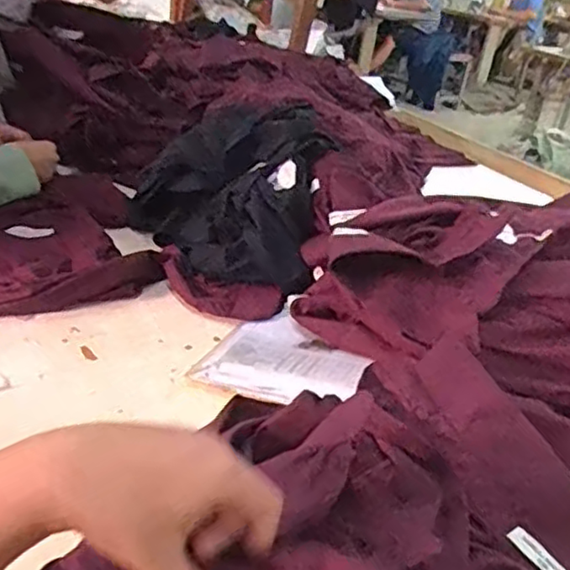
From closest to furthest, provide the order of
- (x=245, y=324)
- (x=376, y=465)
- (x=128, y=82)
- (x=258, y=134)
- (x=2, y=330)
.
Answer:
(x=376, y=465) < (x=2, y=330) < (x=245, y=324) < (x=258, y=134) < (x=128, y=82)

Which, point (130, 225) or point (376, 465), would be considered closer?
point (376, 465)

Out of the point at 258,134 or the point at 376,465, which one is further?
the point at 258,134

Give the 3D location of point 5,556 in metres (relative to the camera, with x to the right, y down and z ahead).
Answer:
(-0.127, 0.123, 0.305)

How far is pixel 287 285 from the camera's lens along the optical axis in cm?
81.4

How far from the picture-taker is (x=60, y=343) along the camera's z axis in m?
0.705

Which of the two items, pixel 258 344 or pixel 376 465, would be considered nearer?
pixel 376 465

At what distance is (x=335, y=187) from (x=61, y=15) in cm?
71.0

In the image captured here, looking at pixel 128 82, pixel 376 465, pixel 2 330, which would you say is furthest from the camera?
pixel 128 82

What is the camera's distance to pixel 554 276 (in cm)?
70.6

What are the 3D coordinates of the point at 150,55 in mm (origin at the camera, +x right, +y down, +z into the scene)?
(-292, -496, 1414)

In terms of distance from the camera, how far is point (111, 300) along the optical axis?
0.785 m

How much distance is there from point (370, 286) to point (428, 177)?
777 millimetres

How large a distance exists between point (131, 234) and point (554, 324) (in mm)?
579

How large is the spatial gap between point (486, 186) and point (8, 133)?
975mm

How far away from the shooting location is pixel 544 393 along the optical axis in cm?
64.7

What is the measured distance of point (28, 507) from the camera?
0.295 m

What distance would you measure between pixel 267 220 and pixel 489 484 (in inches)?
16.51

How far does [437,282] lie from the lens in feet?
2.225

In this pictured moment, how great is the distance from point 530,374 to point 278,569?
0.398 metres

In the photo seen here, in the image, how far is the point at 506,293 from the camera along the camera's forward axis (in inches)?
26.50

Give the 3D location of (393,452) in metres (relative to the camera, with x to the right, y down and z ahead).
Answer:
(0.092, 0.141, 0.563)

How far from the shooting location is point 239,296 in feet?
2.644
